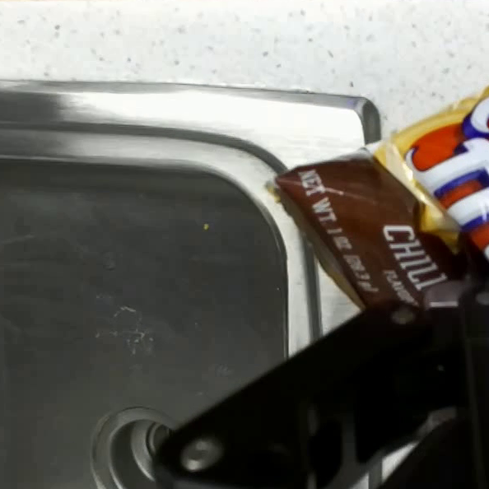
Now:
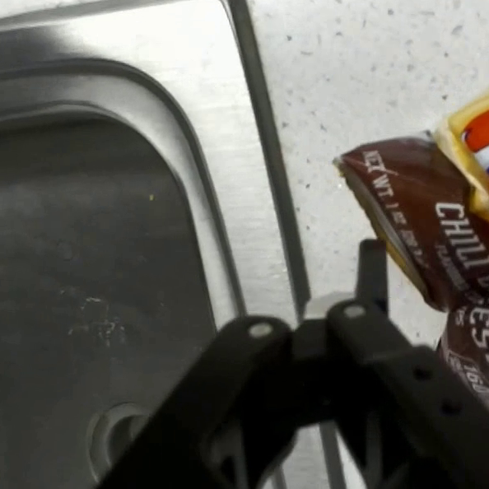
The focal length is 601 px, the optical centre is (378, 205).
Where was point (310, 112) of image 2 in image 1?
hidden
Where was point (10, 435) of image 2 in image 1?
[14, 422]
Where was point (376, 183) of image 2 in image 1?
moved
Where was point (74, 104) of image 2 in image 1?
[197, 165]
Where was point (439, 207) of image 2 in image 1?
moved
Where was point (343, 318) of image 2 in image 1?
on the gripper
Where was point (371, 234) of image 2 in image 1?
hidden
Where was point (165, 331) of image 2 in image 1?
[194, 348]
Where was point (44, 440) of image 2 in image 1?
[48, 432]
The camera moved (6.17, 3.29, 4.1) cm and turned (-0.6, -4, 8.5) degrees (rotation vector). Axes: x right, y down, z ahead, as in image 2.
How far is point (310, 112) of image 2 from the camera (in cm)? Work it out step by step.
Match in image 1: hidden, so can't triangulate
Depth ≈ 23.1 cm
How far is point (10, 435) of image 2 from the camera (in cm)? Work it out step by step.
Match in image 1: (14, 422)
Lens distortion: small
With the camera's turn undone = (14, 422) rotated by (0.6, 4, -8.5) degrees = (104, 453)
Disparity in x = 104 - 10 = 94 px
Pixels from centre = 104 - 378 = -274 px
Depth = (focal length · move right - pixels from centre · move ahead) / disparity = (601 · 6.17 - (-274) · 4.1) / 94 = (3708.17 - (-1123.4)) / 94 = 4831.57 / 94 = 51.4 cm
